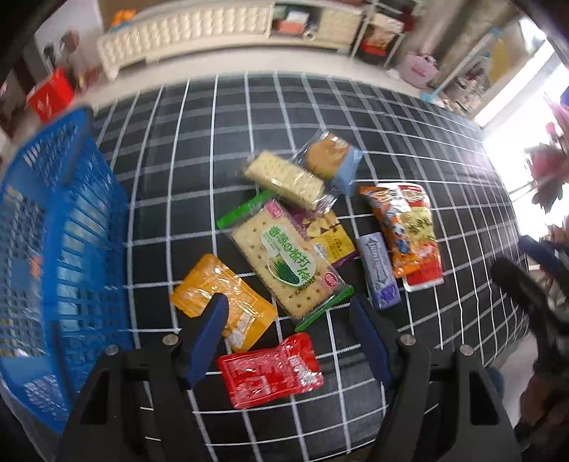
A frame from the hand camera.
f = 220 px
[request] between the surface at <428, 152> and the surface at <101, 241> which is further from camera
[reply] The surface at <428, 152>
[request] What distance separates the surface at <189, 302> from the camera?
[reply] Around 7.2 inches
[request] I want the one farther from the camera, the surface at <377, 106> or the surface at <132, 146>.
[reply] The surface at <377, 106>
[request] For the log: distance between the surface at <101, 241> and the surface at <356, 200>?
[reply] Around 11.1 inches
